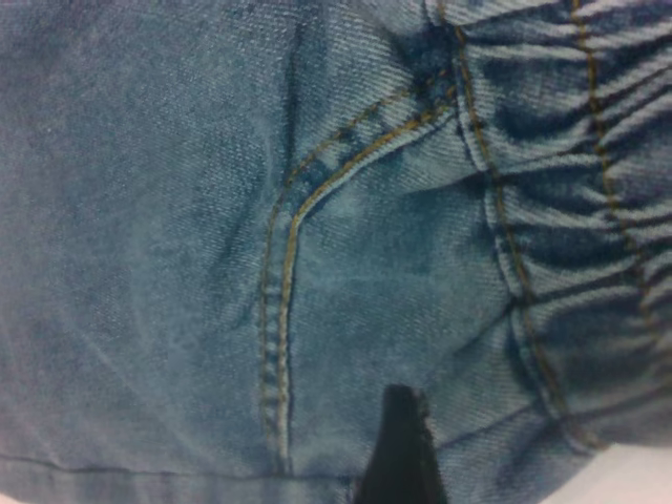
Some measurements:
(1) At what distance from the camera does point (319, 264) appear in metres?
Solution: 0.19
(2) Find the depth of point (288, 98). In metres, please.
Solution: 0.18
(3) Is it point (373, 63) or point (270, 428) that's closer to the camera?
Solution: point (373, 63)
(4) For the log: distance between point (553, 259) and point (130, 441) in metres?
Solution: 0.17
(5) what is distance of point (553, 259) to the camera
In metres, please.
Solution: 0.16
